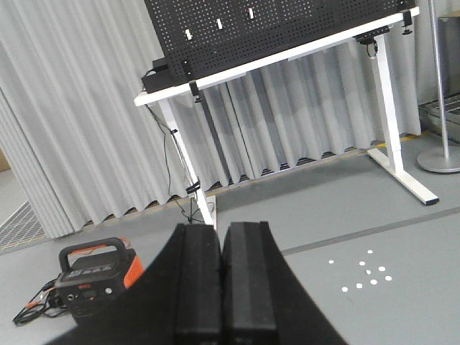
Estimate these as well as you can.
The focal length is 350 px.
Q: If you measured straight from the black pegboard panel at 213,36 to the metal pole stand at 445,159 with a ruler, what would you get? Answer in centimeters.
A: 135.5
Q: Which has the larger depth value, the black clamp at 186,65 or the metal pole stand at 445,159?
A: metal pole stand
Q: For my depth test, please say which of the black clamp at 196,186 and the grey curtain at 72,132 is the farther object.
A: grey curtain
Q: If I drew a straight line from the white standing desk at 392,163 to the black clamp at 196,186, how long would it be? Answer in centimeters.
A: 103.7
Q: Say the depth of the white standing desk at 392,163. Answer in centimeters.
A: 188.0
